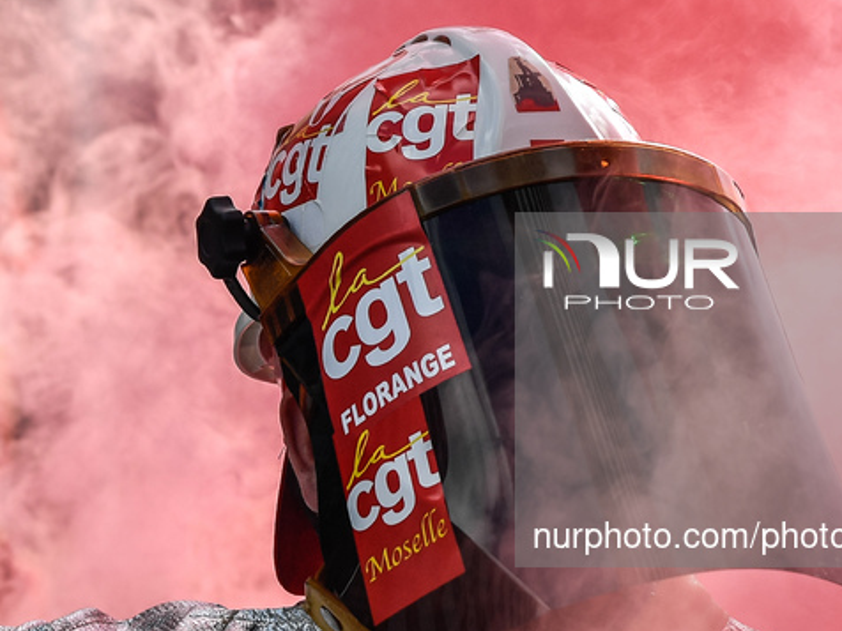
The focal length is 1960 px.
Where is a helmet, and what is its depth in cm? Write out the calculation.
Pixel: (503, 352)
Opposite edges: (359, 76), (630, 585)
Span in pixels = sqrt((630 - 359)^2 + (585 - 76)^2) = 577 px
Real span ≈ 31.0 cm
Depth = focal length * real span / span in pixels = 1960 * 31.0 / 577 = 105.3 cm
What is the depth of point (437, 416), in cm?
103.2
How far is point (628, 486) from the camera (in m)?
1.011
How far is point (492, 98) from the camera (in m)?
1.136
